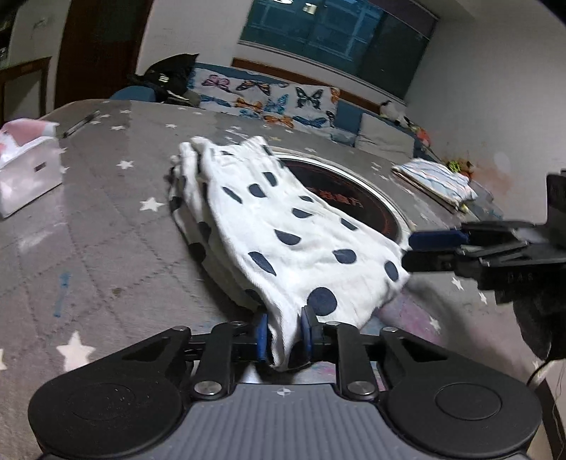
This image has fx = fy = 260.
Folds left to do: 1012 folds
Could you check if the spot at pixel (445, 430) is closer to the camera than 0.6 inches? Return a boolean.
false
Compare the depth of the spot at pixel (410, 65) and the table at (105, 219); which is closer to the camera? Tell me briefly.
Closer: the table at (105, 219)
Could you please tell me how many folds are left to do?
There are 1012 folds left to do.
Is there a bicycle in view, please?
No, there isn't.
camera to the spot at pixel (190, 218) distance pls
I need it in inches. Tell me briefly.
8.3 inches.
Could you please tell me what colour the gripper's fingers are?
The gripper's fingers are black.
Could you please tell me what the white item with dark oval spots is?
It is a piece of spotted fabric, lying crumpled.
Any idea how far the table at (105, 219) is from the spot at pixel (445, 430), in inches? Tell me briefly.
Best guess: 10.2 inches.
